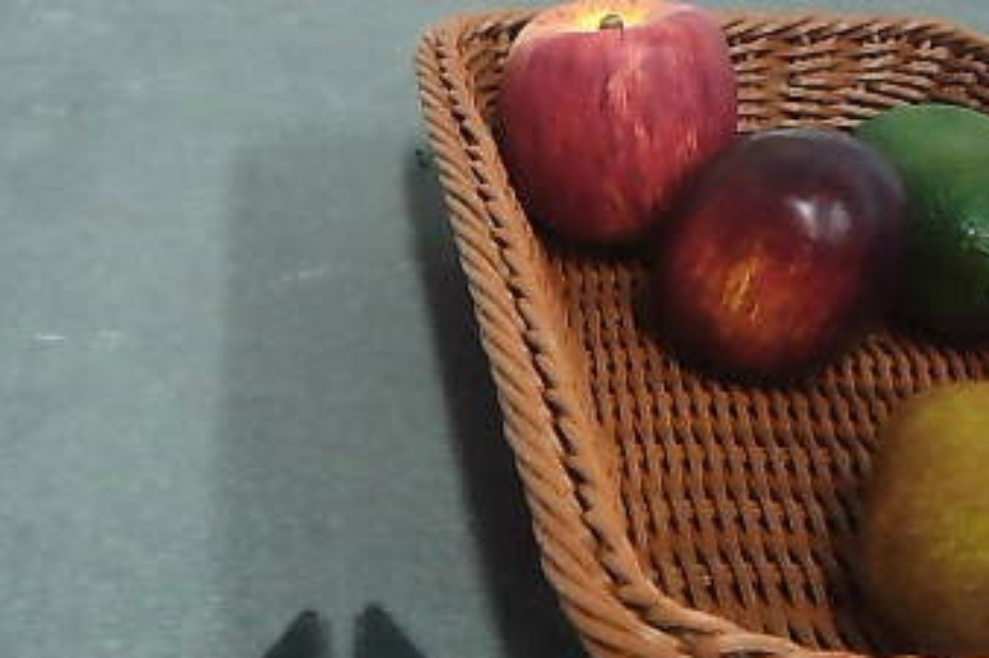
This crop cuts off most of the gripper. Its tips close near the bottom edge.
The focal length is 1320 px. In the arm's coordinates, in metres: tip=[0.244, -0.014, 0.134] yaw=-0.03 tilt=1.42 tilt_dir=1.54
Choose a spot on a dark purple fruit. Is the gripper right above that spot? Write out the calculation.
Dark purple fruit: pixel (773, 247)
Spot straight below the gripper: below the image
Offset right in the image ≈ 0.104 m
Offset up in the image ≈ 0.196 m
Image right, in the arm's axes = (cos(yaw), sin(yaw)) = (cos(-0.03), sin(-0.03)) = (1.000, -0.030)
Image up, in the arm's axes = (-sin(yaw), cos(yaw)) = (0.030, 1.000)
Move = offset right · image right + offset up · image up = 0.104 · (1.000, -0.030) + 0.196 · (0.030, 1.000) = (0.110, 0.193) m
Target = tip + move = (0.244, -0.014) + (0.110, 0.193) = (0.354, 0.179) m
Distance to move = √(0.110² + 0.193²) = 0.222 m
Lined up (within 0.02 m)? 0.222 ≥ 0.02, so no
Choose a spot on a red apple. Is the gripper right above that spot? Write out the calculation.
Red apple: pixel (618, 109)
Spot straight below the gripper: below the image
Offset right in the image ≈ 0.075 m
Offset up in the image ≈ 0.254 m
Image right, in the arm's axes = (cos(yaw), sin(yaw)) = (cos(-0.03), sin(-0.03)) = (1.000, -0.030)
Image up, in the arm's axes = (-sin(yaw), cos(yaw)) = (0.030, 1.000)
Move = offset right · image right + offset up · image up = 0.075 · (1.000, -0.030) + 0.254 · (0.030, 1.000) = (0.083, 0.252) m
Target = tip + move = (0.244, -0.014) + (0.083, 0.252) = (0.327, 0.238) m
Distance to move = √(0.083² + 0.252²) = 0.265 m
Lined up (within 0.02 m)? 0.265 ≥ 0.02, so no
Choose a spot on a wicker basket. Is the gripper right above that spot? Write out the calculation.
Wicker basket: pixel (618, 589)
Spot straight below the gripper: below the image
Offset right in the image ≈ 0.043 m
Offset up in the image ≈ 0.069 m
Image right, in the arm's axes = (cos(yaw), sin(yaw)) = (cos(-0.03), sin(-0.03)) = (1.000, -0.030)
Image up, in the arm's axes = (-sin(yaw), cos(yaw)) = (0.030, 1.000)
Move = offset right · image right + offset up · image up = 0.043 · (1.000, -0.030) + 0.069 · (0.030, 1.000) = (0.045, 0.068) m
Target = tip + move = (0.244, -0.014) + (0.045, 0.068) = (0.289, 0.054) m
Distance to move = √(0.045² + 0.068²) = 0.082 m
Lined up (within 0.02 m)? 0.082 ≥ 0.02, so no
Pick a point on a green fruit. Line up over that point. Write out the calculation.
Green fruit: pixel (967, 209)
Spot straight below the gripper: below the image
Offset right in the image ≈ 0.161 m
Offset up in the image ≈ 0.224 m
Image right, in the arm's axes = (cos(yaw), sin(yaw)) = (cos(-0.03), sin(-0.03)) = (1.000, -0.030)
Image up, in the arm's axes = (-sin(yaw), cos(yaw)) = (0.030, 1.000)
Move = offset right · image right + offset up · image up = 0.161 · (1.000, -0.030) + 0.224 · (0.030, 1.000) = (0.168, 0.219) m
Target = tip + move = (0.244, -0.014) + (0.168, 0.219) = (0.412, 0.205) m
Distance to move = √(0.168² + 0.219²) = 0.276 m
Lined up already (within 0.02 m)? 0.276 ≥ 0.02, so no
